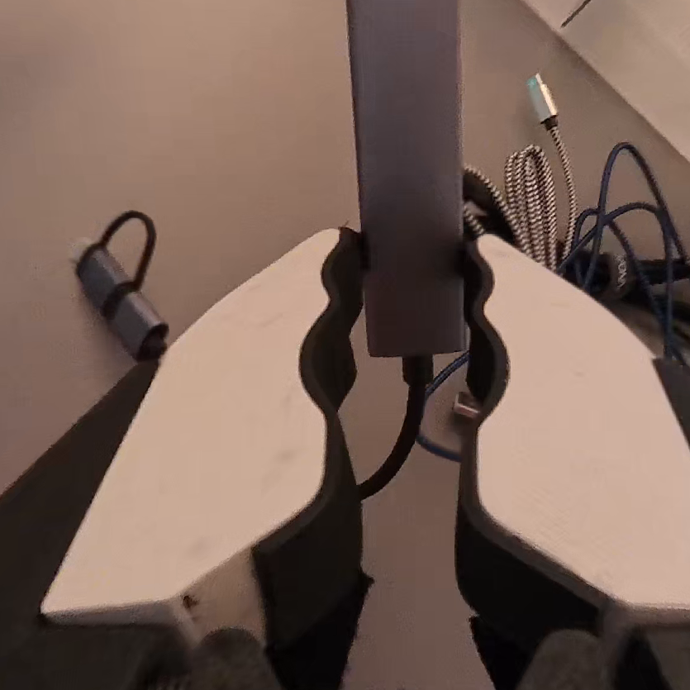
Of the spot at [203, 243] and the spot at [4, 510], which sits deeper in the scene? spot at [203, 243]
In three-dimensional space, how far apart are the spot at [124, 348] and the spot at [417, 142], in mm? 169
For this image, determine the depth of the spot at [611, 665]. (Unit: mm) 65
